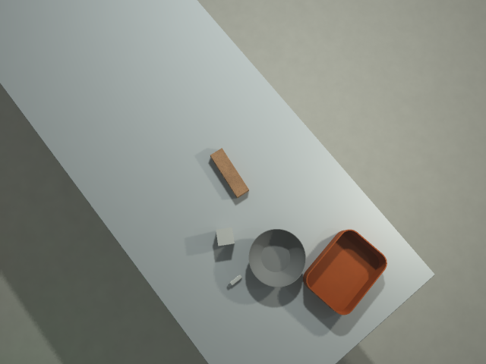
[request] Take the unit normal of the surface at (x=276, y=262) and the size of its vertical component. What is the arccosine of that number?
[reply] about 0°
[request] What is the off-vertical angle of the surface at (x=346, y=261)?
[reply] about 90°
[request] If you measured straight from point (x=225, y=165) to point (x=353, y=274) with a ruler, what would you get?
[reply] about 21 in
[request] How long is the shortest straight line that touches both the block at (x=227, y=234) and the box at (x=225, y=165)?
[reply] about 4 in
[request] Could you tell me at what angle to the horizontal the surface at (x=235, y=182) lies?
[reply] about 0°
